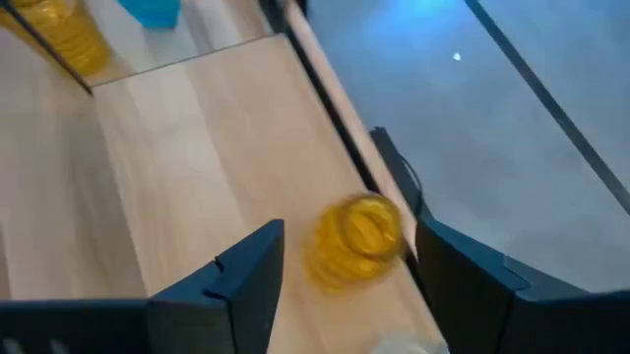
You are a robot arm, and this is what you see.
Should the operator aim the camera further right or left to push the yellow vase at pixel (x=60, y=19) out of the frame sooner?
right
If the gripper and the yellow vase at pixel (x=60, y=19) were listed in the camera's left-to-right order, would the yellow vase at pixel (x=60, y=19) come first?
yes
